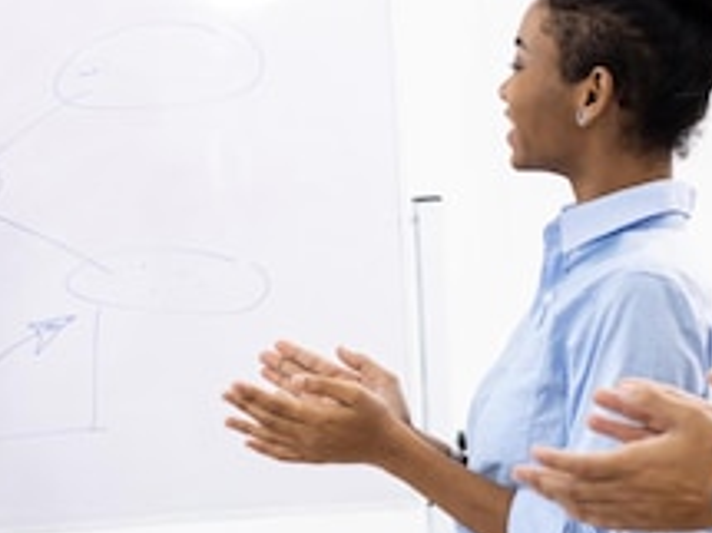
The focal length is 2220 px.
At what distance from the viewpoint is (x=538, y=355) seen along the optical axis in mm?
2293

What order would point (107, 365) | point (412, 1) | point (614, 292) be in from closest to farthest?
point (614, 292) → point (107, 365) → point (412, 1)

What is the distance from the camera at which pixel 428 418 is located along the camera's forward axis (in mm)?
3524

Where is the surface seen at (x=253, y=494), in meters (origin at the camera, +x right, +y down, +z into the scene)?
(-0.16, 0.36, 3.52)

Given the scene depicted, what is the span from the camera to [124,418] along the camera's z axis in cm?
345

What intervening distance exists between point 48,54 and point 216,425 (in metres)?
0.64

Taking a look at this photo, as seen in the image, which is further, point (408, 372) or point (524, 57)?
point (408, 372)

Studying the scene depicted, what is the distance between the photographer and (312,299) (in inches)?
138

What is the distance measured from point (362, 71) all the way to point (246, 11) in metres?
0.21

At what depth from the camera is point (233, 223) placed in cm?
350

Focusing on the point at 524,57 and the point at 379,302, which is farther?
the point at 379,302

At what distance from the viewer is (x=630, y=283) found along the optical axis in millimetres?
2208

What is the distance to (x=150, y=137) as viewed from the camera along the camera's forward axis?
347 centimetres

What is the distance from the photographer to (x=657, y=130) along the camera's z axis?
2.34 m

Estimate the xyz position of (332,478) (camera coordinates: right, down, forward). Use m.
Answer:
(-0.04, 0.34, 3.56)

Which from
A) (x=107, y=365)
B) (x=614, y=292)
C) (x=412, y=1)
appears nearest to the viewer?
(x=614, y=292)

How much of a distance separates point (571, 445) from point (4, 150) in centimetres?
145

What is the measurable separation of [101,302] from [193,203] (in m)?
0.21

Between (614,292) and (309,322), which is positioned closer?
(614,292)

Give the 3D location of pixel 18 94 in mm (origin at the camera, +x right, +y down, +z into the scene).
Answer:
(-523, -268, 3417)

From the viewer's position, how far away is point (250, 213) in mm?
3504

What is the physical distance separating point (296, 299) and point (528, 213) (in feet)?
2.58

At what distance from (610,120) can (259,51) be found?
4.10ft
